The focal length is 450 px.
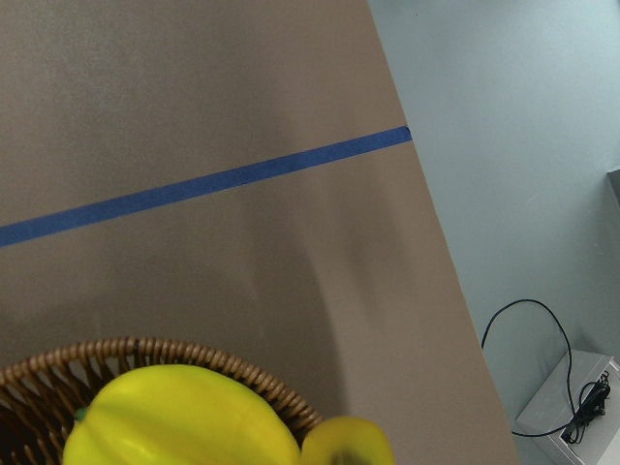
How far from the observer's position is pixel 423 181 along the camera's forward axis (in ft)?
0.921

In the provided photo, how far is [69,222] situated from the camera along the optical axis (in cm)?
23.1

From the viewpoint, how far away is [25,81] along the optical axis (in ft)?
0.767

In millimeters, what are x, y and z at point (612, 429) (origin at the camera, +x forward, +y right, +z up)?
(1147, 782, -514)

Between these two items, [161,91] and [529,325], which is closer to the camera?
[161,91]

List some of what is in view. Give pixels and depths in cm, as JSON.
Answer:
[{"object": "basket", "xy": [183, 352], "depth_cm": 19.6}]

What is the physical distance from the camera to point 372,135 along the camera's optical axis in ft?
0.905

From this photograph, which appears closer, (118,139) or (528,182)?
(118,139)

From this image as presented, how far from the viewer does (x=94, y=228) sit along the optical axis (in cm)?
23.3

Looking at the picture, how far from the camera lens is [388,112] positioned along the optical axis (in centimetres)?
28.0

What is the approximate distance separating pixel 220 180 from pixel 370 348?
0.129m

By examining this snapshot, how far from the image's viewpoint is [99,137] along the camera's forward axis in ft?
0.783

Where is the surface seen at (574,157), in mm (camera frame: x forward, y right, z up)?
(1347, 800, 222)

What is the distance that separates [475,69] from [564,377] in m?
0.895

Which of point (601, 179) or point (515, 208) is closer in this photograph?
point (515, 208)

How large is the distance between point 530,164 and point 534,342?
510 millimetres

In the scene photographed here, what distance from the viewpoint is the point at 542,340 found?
4.107 feet

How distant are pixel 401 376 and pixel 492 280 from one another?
1076 mm
